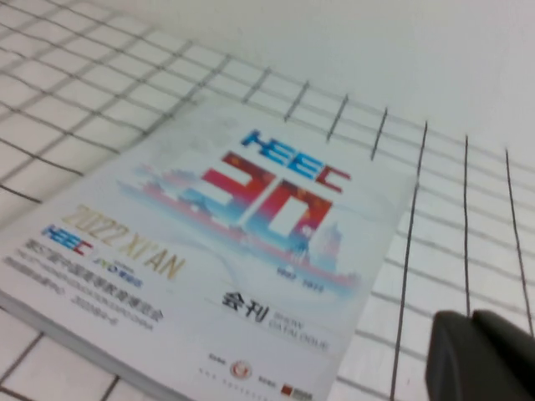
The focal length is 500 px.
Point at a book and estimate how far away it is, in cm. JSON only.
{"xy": [206, 266], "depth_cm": 32.7}
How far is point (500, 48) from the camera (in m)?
0.528
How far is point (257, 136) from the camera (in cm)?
46.3
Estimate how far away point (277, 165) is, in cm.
43.6
